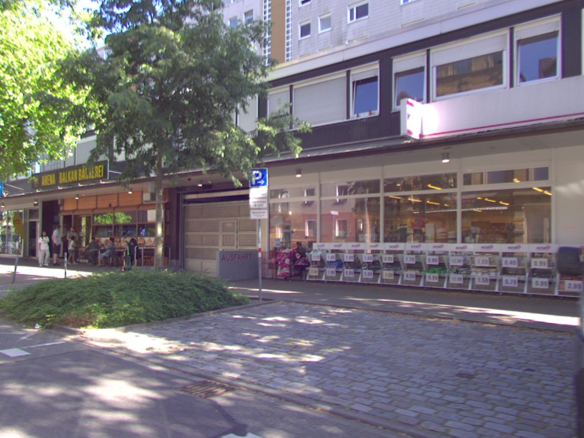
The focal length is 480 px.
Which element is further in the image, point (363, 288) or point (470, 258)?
point (363, 288)

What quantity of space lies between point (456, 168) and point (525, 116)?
294 cm

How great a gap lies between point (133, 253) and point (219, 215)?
14.3ft

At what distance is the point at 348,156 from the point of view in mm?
12800

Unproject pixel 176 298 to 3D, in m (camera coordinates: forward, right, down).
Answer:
(8.70, -2.14, 1.42)

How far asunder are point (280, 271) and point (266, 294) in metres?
4.30

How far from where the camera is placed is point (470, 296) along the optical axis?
38.0 ft

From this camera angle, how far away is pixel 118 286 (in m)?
8.14

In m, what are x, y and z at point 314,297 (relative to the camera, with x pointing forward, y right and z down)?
(11.26, 0.50, 1.77)

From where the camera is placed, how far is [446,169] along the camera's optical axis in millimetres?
13405

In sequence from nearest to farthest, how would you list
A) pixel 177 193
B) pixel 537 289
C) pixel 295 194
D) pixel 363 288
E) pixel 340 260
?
pixel 537 289 < pixel 363 288 < pixel 340 260 < pixel 295 194 < pixel 177 193

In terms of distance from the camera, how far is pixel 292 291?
1275 centimetres

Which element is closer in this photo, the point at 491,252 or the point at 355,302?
the point at 355,302

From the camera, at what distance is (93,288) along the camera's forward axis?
26.7 feet

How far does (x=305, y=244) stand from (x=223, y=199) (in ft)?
23.5

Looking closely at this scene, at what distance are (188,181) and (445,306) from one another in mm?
10885

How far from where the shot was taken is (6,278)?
53.7 feet

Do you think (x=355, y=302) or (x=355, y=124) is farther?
(x=355, y=124)

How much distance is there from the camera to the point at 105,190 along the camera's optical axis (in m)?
20.5

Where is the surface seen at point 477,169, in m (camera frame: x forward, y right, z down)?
(12.94, 4.74, -1.24)

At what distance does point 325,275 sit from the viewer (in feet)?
48.8

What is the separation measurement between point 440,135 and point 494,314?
4.28 m

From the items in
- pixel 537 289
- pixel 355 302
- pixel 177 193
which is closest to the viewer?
pixel 355 302
